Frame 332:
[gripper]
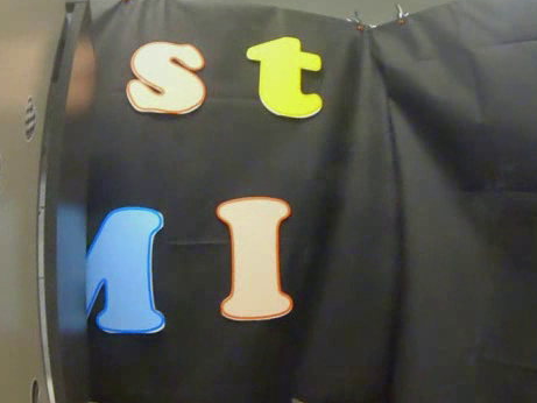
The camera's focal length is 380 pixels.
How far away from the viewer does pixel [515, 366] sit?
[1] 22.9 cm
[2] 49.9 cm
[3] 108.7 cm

2

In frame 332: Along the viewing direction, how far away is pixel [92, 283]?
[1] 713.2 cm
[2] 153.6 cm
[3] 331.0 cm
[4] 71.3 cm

4

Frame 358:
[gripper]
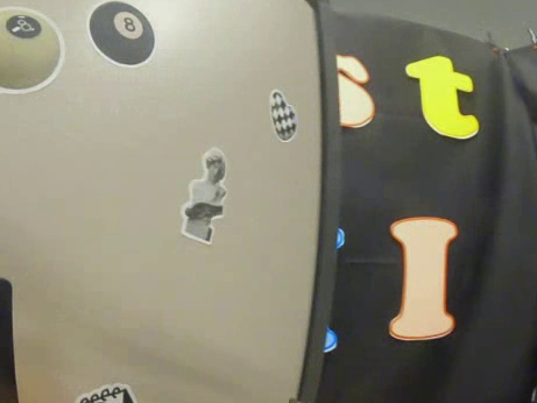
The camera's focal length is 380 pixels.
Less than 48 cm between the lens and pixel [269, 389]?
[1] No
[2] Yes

2

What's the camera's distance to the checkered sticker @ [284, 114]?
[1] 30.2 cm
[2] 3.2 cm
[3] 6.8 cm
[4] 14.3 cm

1

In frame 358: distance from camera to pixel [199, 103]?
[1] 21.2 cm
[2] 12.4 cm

1

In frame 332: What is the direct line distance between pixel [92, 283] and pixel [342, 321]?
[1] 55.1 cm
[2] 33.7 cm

1

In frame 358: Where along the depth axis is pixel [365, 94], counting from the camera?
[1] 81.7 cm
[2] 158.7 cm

1

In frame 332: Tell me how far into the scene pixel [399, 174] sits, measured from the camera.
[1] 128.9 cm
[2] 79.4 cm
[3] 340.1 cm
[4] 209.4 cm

2

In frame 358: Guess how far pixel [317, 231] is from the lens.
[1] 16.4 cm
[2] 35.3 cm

2

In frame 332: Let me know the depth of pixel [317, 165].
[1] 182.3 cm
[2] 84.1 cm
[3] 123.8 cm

2

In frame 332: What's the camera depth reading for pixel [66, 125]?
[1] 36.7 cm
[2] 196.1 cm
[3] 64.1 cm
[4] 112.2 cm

1

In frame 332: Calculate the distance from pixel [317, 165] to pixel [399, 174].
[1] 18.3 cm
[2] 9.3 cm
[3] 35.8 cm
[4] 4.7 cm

1

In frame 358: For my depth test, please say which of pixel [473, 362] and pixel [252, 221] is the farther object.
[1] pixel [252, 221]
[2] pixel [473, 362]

2

